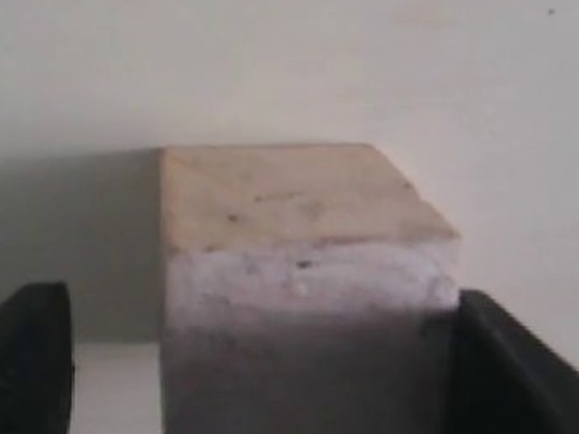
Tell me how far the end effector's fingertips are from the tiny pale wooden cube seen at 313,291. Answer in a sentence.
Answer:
The tiny pale wooden cube seen at 313,291 lies roughly 1.7 centimetres from the fingertips.
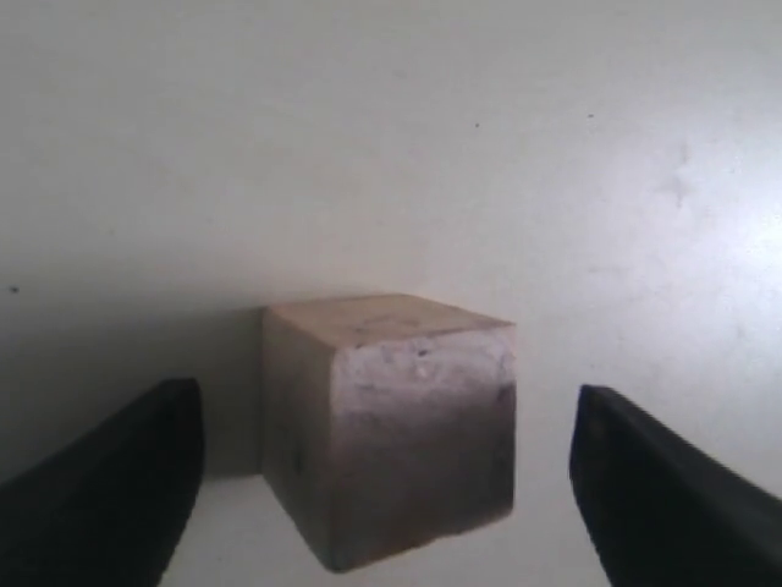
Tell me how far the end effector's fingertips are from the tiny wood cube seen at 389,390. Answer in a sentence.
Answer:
The tiny wood cube seen at 389,390 lies roughly 1.8 centimetres from the fingertips.
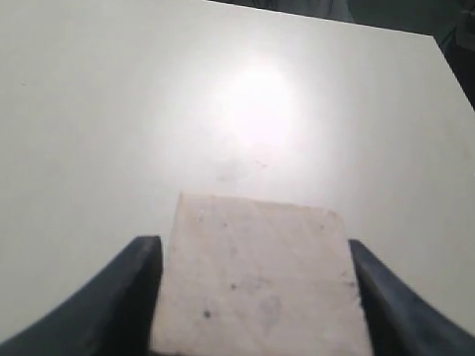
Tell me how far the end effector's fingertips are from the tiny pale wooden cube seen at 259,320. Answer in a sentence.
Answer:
The tiny pale wooden cube seen at 259,320 lies roughly 3.4 centimetres from the fingertips.
